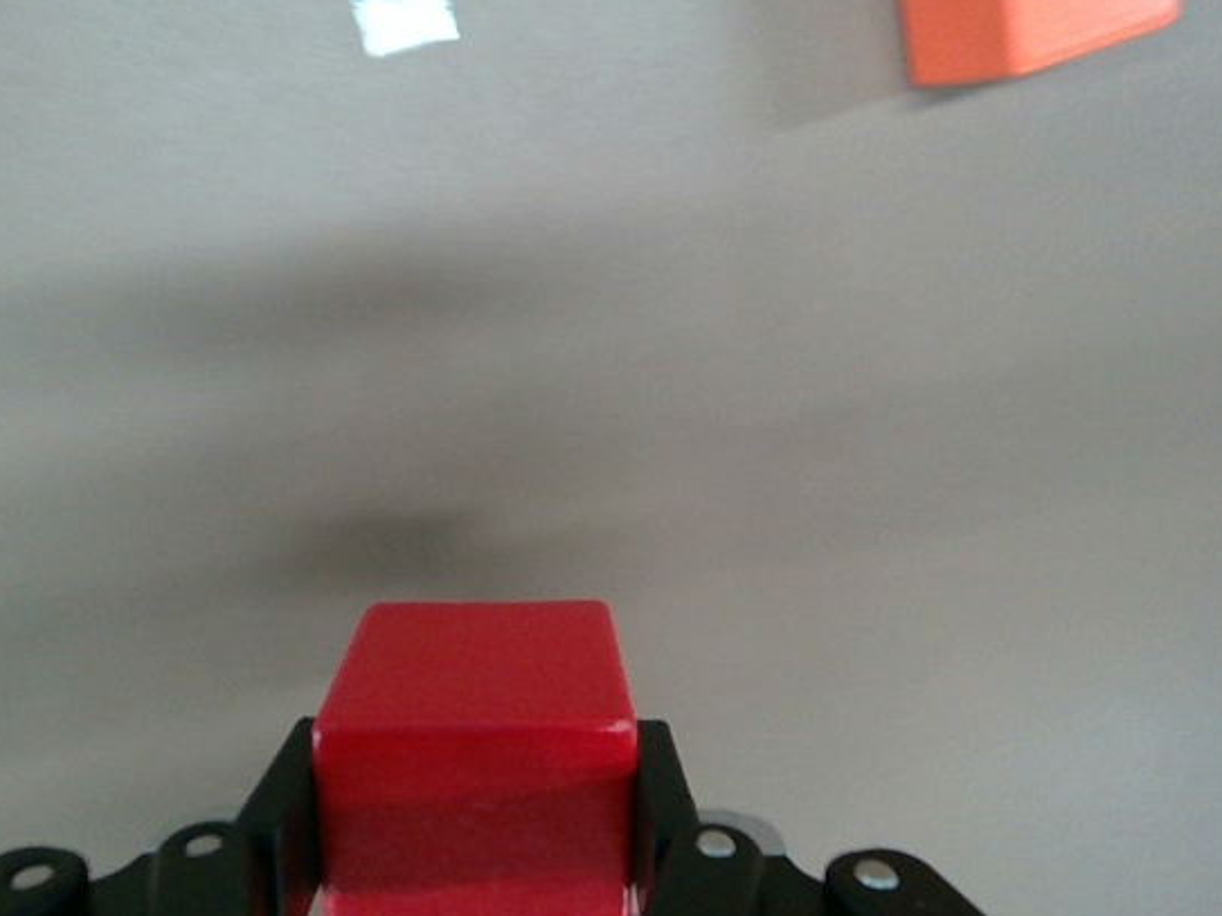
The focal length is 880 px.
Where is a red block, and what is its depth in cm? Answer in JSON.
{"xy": [475, 739], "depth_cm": 13.0}
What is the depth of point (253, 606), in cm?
28.4
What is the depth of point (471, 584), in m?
0.30
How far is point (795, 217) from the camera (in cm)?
27.9
